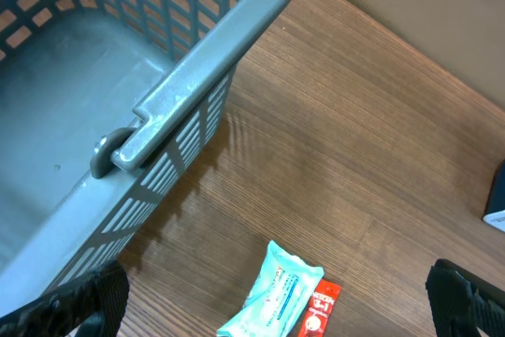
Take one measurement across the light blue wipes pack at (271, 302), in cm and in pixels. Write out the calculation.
Physical size ≈ 6.3 cm
Endpoints: (251, 290), (297, 318)
Size in the image = sqrt((297 - 251)^2 + (318 - 290)^2) = 54 px
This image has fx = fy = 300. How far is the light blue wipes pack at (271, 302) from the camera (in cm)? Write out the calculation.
Distance from the camera = focal length * physical size / size in the image = 300 * 6.3 / 54 = 35.0 cm
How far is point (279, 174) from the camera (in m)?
0.407
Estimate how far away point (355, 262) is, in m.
0.401
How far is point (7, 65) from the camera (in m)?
0.343
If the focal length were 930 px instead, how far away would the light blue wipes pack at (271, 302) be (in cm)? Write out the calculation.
Distance from the camera = focal length * physical size / size in the image = 930 * 6.3 / 54 = 108.5 cm
